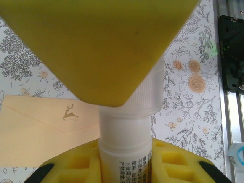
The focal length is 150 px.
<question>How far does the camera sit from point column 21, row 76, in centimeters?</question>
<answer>Roughly 26.2 centimetres.</answer>
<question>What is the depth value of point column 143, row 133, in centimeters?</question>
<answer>Roughly 6.2 centimetres.</answer>
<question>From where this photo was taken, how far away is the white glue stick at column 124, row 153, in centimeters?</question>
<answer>Roughly 5.9 centimetres.</answer>
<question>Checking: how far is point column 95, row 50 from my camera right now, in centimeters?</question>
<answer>Roughly 2.9 centimetres.</answer>
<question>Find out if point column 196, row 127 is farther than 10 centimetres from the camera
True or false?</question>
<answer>True.</answer>
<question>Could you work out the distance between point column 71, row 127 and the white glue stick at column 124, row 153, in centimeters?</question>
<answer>Roughly 20.9 centimetres.</answer>
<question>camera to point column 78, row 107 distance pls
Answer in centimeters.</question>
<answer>Roughly 25.8 centimetres.</answer>
